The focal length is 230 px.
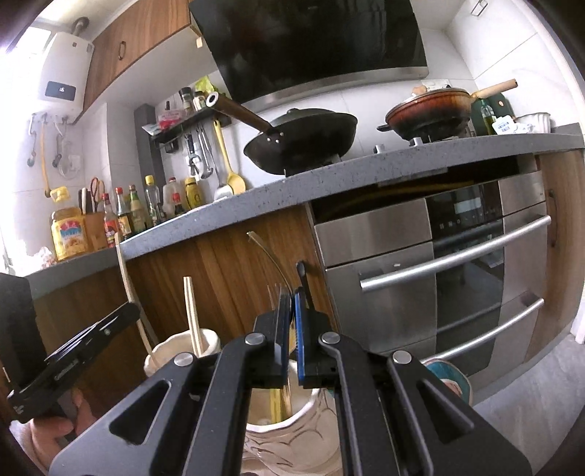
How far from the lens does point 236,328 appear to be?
1.428 ft

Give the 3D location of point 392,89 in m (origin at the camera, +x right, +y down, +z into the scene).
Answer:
(0.463, -0.677, 0.769)

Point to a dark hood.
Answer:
(311, 40)

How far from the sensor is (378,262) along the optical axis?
1.191 feet

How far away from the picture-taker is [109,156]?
72.2 centimetres

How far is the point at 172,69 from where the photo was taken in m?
0.701

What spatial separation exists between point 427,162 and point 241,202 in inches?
12.11

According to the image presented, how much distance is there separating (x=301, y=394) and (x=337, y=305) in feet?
0.804

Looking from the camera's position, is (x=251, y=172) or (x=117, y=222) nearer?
(x=117, y=222)

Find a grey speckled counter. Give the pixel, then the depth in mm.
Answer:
[329,175], 323 mm

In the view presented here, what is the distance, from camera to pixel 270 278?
401 mm

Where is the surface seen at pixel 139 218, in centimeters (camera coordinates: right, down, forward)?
(-62.4, -9.1, 78.1)

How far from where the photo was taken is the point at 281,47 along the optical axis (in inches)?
25.63

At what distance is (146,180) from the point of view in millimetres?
745

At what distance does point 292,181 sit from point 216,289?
0.254 m

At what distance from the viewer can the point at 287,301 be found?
4.40 inches

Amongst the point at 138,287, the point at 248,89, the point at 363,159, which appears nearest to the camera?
the point at 363,159

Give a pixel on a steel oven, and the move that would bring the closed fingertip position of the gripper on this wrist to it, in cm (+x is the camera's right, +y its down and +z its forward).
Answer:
[456, 264], offset (27.6, 0.4, 16.7)

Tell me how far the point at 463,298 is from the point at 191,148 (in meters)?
1.111

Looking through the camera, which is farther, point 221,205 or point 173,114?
point 173,114
